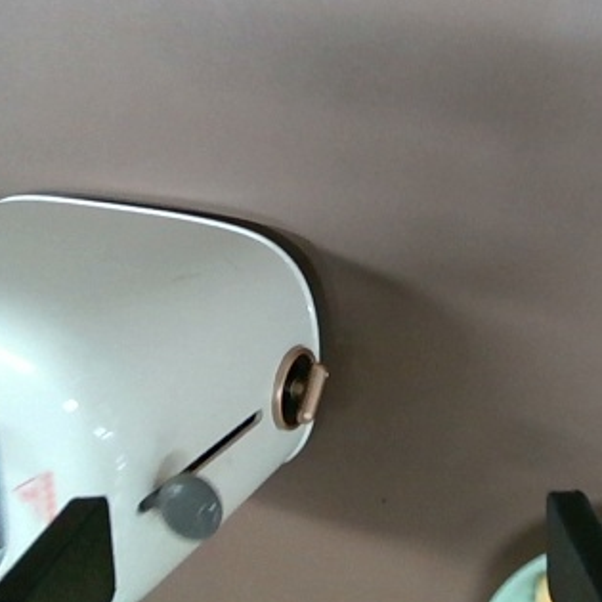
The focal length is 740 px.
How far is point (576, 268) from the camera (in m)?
0.334
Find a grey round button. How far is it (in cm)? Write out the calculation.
Location: (190, 505)
Edges: (167, 483), (215, 532)
Apparent size = √((215 - 167)² + (532 - 483)²) = 69 px
Actual size ≈ 2.4 cm
Depth = focal length × actual size / apparent size = 740 × 2.4 / 69 = 25.7 cm
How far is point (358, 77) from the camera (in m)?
0.353
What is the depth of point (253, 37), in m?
0.369
